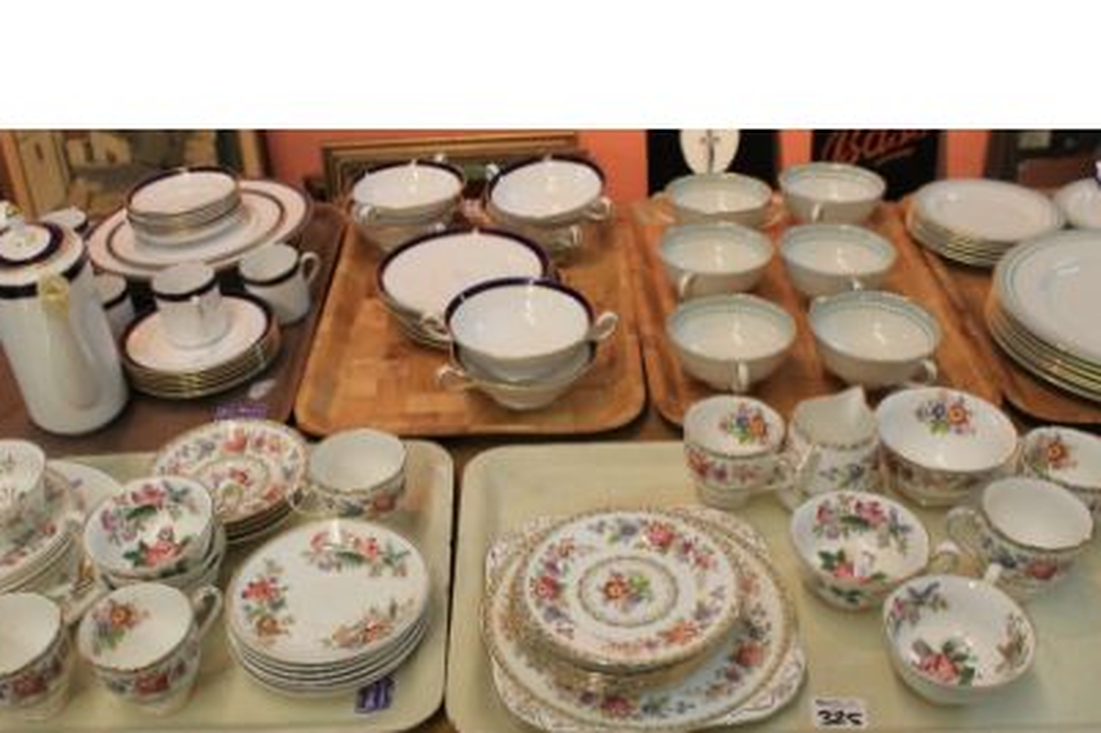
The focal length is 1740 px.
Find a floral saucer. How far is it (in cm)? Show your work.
Position in the image: (328, 594)
Edges: (226, 613), (426, 572)
Span in the image = √((426 - 226)² + (613 - 572)²) = 204 px
Real span ≈ 15.6 cm
Distance from the camera = focal length × real span / span in the image = 1740 × 15.6 / 204 = 133.1 cm
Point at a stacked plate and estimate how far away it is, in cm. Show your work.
Position in the image: (638, 624)
Edges: (484, 613), (797, 635)
Span in the image = √((797 - 484)² + (635 - 613)²) = 314 px
Real span ≈ 23.1 cm
Distance from the camera = focal length × real span / span in the image = 1740 × 23.1 / 314 = 128.0 cm
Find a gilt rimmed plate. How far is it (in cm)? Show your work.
Position in the image: (660, 704)
Edges: (501, 668), (789, 649)
Span in the image = √((789 - 501)² + (668 - 649)²) = 289 px
Real span ≈ 21.0 cm
Distance from the camera = focal length × real span / span in the image = 1740 × 21.0 / 289 = 126.4 cm
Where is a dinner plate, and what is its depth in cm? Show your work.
Position in the image: (215, 248)
Edges: (91, 259), (308, 210)
Span in the image = √((308 - 91)² + (259 - 210)²) = 222 px
Real span ≈ 22.4 cm
Distance from the camera = focal length × real span / span in the image = 1740 × 22.4 / 222 = 175.6 cm
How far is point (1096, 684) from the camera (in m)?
1.26
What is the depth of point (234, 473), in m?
1.46
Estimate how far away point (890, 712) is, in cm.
125.7
